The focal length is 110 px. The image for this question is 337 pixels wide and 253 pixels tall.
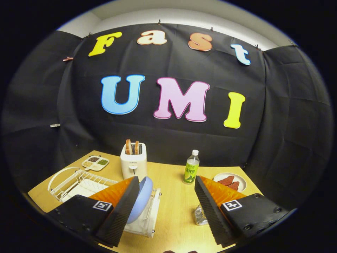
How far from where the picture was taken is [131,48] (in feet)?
1.98

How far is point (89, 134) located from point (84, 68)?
0.61 metres

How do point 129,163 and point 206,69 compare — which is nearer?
point 129,163

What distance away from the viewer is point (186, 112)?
0.71 meters

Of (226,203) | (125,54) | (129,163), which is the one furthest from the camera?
(125,54)

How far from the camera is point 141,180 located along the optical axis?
1.533ft

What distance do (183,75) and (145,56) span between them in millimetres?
308

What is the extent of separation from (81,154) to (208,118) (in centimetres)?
105.6

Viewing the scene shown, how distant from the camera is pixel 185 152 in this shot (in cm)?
76.0

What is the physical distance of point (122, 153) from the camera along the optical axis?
18.72 inches

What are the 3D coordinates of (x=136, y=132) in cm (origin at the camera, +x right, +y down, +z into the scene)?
(-20.6, 4.7, 72.3)

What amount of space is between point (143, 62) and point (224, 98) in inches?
23.97

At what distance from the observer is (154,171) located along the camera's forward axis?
59.9 centimetres

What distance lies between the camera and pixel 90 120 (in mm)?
696

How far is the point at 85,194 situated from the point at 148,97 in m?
0.69

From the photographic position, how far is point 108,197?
76mm

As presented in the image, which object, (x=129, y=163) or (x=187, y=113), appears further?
(x=187, y=113)

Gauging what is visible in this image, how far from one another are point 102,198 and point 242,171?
82.5 centimetres

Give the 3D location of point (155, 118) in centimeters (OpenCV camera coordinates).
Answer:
(-8.1, -5.9, 70.6)

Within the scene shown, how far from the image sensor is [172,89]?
67.2 cm

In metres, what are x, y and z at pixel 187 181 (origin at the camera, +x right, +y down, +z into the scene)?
(0.093, 0.301, 0.495)

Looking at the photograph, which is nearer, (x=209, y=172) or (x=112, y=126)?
(x=209, y=172)

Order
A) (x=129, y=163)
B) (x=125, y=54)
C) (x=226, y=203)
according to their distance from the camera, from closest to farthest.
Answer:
1. (x=226, y=203)
2. (x=129, y=163)
3. (x=125, y=54)
